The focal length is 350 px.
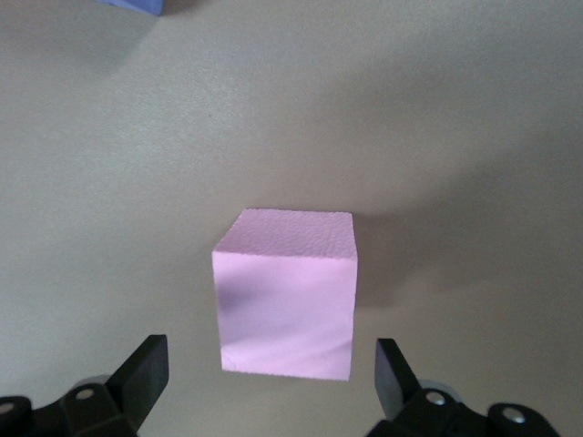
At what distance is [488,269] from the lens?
7.89 inches

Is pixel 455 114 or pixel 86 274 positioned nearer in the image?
pixel 455 114

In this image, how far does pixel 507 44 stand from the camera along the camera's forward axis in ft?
0.538

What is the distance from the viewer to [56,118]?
19.3cm

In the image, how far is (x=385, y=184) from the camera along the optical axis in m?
0.190

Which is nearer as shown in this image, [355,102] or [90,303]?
[355,102]

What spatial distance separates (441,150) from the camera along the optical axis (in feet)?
0.596

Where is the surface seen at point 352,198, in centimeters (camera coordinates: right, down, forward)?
(3.2, -1.3, 19.3)

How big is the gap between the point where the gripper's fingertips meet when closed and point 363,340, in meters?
0.080

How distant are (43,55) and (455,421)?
0.796 ft

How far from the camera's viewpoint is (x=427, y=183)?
0.188m

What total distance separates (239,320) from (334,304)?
4.3cm

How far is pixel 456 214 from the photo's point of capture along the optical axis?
7.55 inches

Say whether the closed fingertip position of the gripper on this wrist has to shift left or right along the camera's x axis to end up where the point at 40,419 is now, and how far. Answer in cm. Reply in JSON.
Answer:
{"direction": "left", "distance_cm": 6.2}

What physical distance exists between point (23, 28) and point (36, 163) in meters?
0.070

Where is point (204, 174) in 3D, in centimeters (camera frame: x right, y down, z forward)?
(-5.0, -2.7, 19.6)

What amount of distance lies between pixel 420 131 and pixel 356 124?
33 millimetres

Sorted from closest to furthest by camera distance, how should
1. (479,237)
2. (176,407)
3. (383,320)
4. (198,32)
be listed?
1. (198,32)
2. (479,237)
3. (383,320)
4. (176,407)

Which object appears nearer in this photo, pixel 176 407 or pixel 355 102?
pixel 355 102

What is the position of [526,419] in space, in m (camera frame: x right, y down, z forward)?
(0.062, 0.053, 0.094)

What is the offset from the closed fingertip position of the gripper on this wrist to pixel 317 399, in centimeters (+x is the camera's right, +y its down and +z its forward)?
(2.6, 5.9, 7.6)

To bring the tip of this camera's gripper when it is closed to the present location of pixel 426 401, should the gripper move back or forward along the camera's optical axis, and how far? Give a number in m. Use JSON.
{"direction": "back", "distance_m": 0.061}

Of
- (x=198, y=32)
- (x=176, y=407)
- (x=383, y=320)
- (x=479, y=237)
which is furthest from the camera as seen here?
(x=176, y=407)

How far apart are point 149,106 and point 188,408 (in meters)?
0.207

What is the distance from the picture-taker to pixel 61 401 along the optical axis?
10.1 centimetres

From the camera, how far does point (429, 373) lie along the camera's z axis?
0.226 m

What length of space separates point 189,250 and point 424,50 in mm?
166
